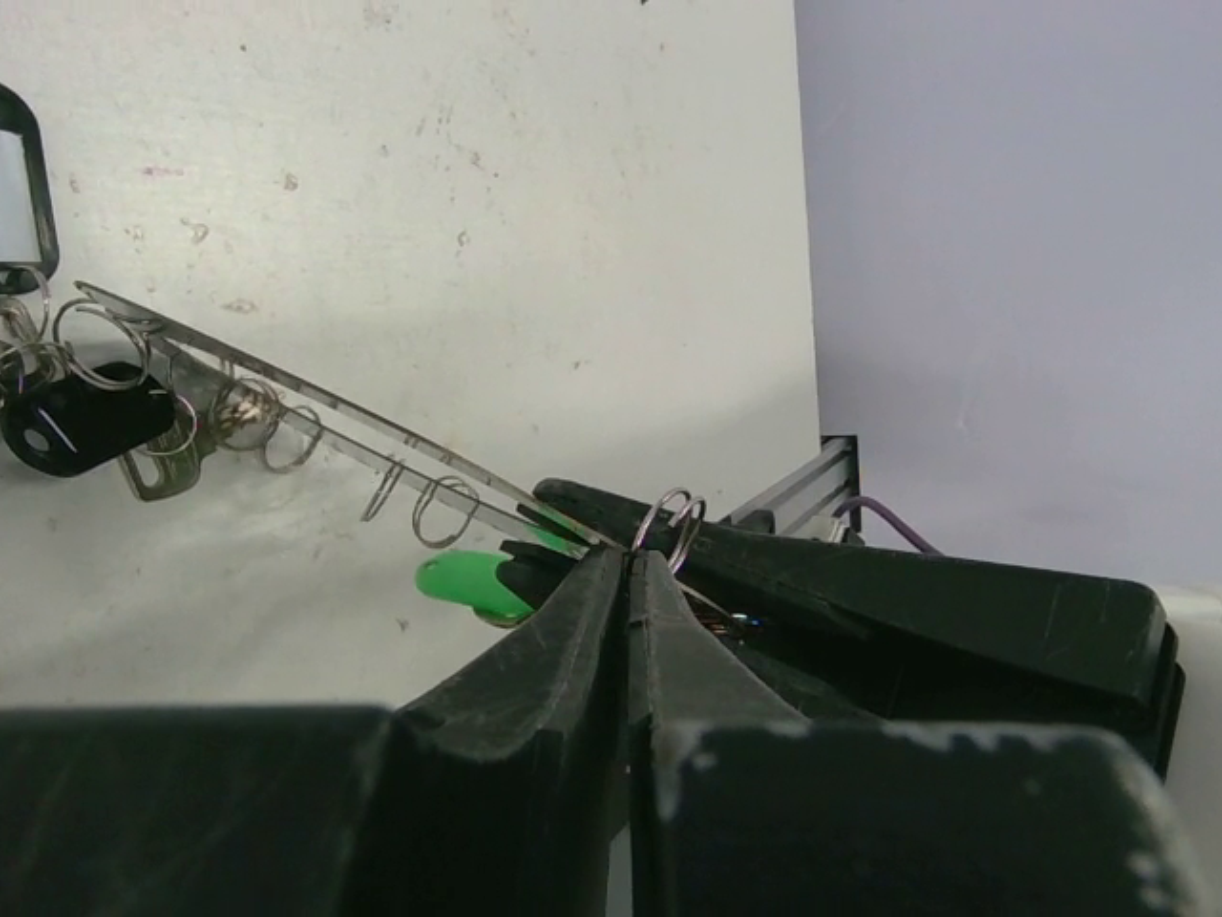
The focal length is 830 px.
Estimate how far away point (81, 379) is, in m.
0.20
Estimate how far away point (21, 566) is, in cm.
19.7
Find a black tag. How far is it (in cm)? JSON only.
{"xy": [73, 425], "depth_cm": 19.7}
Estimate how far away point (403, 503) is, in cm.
30.3
